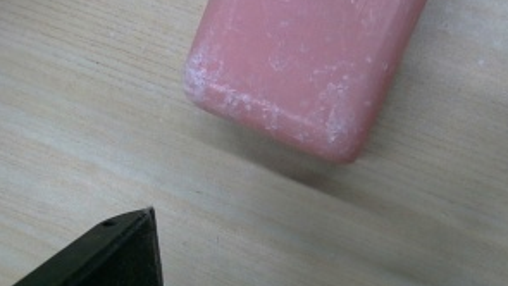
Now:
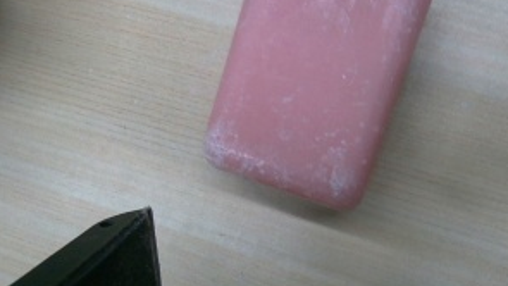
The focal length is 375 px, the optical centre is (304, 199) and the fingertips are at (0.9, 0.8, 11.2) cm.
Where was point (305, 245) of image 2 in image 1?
[291, 209]
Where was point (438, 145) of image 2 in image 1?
[448, 106]
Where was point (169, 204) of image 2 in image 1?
[140, 153]
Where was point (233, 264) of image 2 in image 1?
[208, 226]
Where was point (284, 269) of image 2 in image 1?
[266, 235]
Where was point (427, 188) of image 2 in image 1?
[433, 154]
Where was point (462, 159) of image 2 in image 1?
[474, 123]
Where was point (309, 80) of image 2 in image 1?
[311, 2]
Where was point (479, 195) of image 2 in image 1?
[490, 165]
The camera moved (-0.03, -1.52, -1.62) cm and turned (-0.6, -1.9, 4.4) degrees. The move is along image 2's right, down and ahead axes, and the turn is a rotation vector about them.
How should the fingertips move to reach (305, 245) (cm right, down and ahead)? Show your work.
Same point in image 1: (291, 209)
Lens distortion: small
With the camera's turn undone = (291, 209) rotated by (0.6, 1.9, -4.4) degrees = (304, 206)
Parallax in y = 206 − 245 = -39 px
Pixels from centre = 206 − 199 = 7 px
Depth = (focal length × move down − pixels from centre × move ahead) ÷ parallax = (375 × (-1.52) − 7 × (-1.62)) ÷ (-39) = (-570 − (-11.34)) ÷ (-39) = -558.66 ÷ (-39) = 14.3 cm
Right of the camera = (x − centre x) × depth ÷ focal length = (305 − 304) × 14.3 ÷ 375 = 0.0 cm
Down from the camera = (y − centre y) × depth ÷ focal length = (245 − 199) × 14.3 ÷ 375 = 1.8 cm
From the fingertips = (right, down, depth) − fingertips = (0.0, 1.8, 14.3) − (0.9, 0.8, 11.2) = (-0.9, 1.0, 3.1) cm
Between the fingers? no
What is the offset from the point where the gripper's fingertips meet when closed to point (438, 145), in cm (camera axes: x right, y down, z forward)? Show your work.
Same point in image 1: (448, 106)
Lens distortion: small
With the camera's turn undone = (448, 106) rotated by (0.6, 1.9, -4.4) degrees = (455, 89)
Parallax in y = 89 − 145 = -56 px
Pixels from centre = 89 − 199 = -110 px
Depth = (focal length × move down − pixels from centre × move ahead) ÷ parallax = (375 × (-1.52) − (-110) × (-1.62)) ÷ (-56) = (-570 − 178.2) ÷ (-56) = -748.2 ÷ (-56) = 13.4 cm
Right of the camera = (x − centre x) × depth ÷ focal length = (438 − 304) × 13.4 ÷ 375 = 4.8 cm
Down from the camera = (y − centre y) × depth ÷ focal length = (145 − 199) × 13.4 ÷ 375 = -1.9 cm
From the fingertips = (right, down, depth) − fingertips = (4.8, -1.9, 13.4) − (0.9, 0.8, 11.2) = (3.9, -2.7, 2.2) cm
Between the fingers? no
